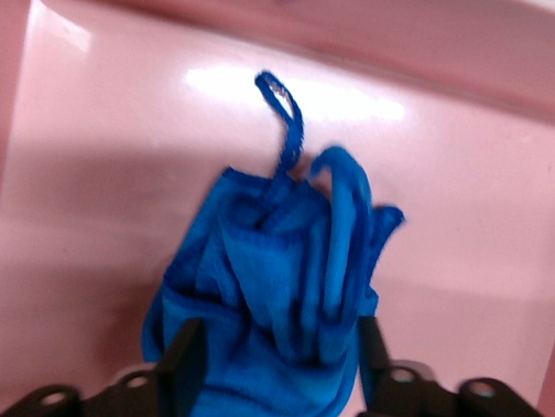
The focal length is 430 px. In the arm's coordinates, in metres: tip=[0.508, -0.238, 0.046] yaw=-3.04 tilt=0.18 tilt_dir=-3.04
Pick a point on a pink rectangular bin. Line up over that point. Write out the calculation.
Pink rectangular bin: at (493, 103)
Going straight down, the gripper lands at: (277, 325)
Gap right in the picture ≈ 0.117 m
Gap up in the picture ≈ 0.093 m
Picture right, in the arm's axes = (cos(yaw), sin(yaw)) = (cos(-3.04), sin(-3.04)) = (-0.995, -0.101)
Picture up, in the arm's axes = (-sin(yaw), cos(yaw)) = (0.101, -0.995)
Move = gap right * picture right + gap up * picture up = 0.117 * (-0.995, -0.101) + 0.093 * (0.101, -0.995) = (-0.107, -0.104) m
New position = tip + move = (0.508, -0.238) + (-0.107, -0.104) = (0.401, -0.342) m
Length of the move = sqrt((-0.107)^2 + (-0.104)^2) = 0.149 m
Already lined up (within 0.02 m)? 0.149 >= 0.02, so no
